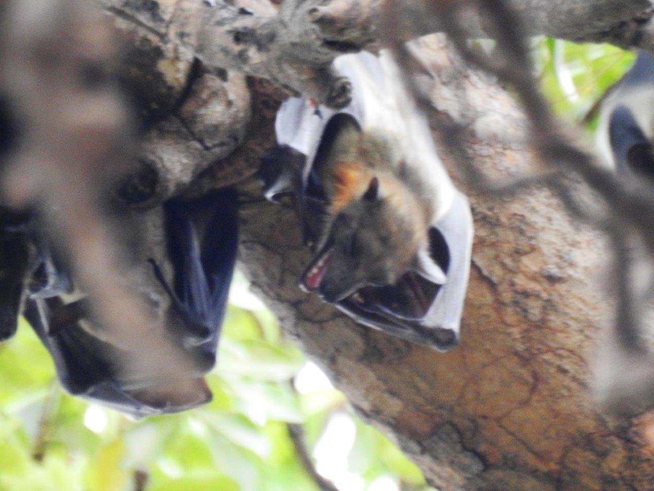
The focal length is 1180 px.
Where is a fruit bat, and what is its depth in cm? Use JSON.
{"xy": [376, 206], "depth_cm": 65.0}
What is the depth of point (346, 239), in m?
0.631
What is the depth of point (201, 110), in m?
0.602
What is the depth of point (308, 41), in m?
0.452
